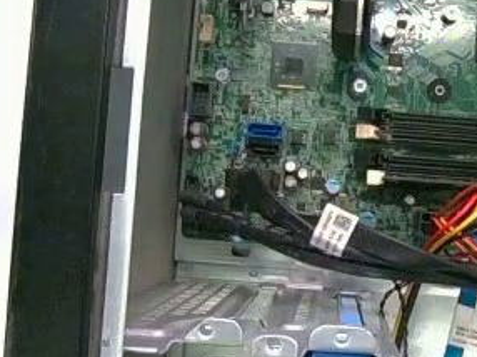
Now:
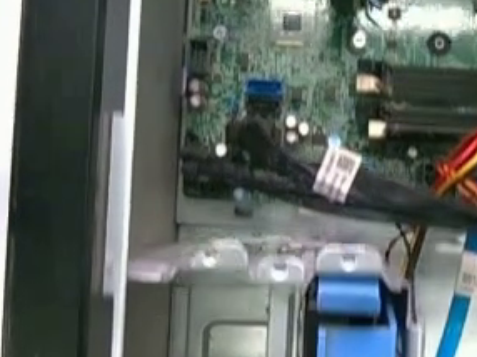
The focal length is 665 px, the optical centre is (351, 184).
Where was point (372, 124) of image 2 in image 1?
[371, 173]
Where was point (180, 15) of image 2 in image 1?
[183, 57]
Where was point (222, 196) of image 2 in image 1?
[220, 237]
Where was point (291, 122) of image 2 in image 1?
[290, 167]
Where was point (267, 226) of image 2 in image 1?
[264, 266]
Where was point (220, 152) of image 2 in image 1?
[219, 194]
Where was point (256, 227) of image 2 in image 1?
[252, 267]
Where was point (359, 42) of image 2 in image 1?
[360, 88]
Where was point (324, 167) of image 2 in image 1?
[321, 224]
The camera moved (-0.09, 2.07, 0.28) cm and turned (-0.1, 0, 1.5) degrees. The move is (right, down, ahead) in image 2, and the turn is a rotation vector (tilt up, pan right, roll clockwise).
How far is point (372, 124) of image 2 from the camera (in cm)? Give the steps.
Same point in image 1: (371, 173)
Lens distortion: small
With the camera's turn undone = (371, 173) rotated by (0.1, 0, -1.5) degrees = (371, 171)
Disparity in y = 171 − 124 = 47 px
Pixels from centre = 171 − 184 = -13 px
Depth = (focal length × move down − pixels from centre × move ahead) / disparity = (665 × 2.07 − (-13) × 0.28) / 47 = (1376.55 − (-3.64)) / 47 = 1380.19 / 47 = 29.4 cm
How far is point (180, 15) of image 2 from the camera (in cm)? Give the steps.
Same point in image 1: (183, 57)
Lens distortion: small
With the camera's turn undone = (183, 57) rotated by (0.1, 0, -1.5) degrees = (180, 60)
Disparity in y = 60 − 15 = 45 px
Pixels from centre = 60 − 184 = -124 px
Depth = (focal length × move down − pixels from centre × move ahead) / disparity = (665 × 2.07 − (-124) × 0.28) / 45 = (1376.55 − (-34.72)) / 45 = 1411.27 / 45 = 31.4 cm
